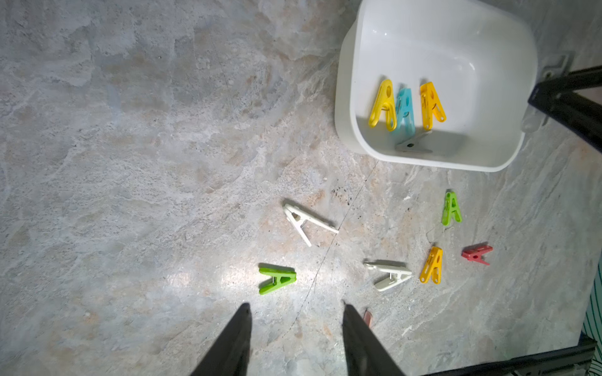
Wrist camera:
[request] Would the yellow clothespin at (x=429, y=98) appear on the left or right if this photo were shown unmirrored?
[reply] right
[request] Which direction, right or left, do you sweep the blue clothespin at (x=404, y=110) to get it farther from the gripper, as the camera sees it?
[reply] right
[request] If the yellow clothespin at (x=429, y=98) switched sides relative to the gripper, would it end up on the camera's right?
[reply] no
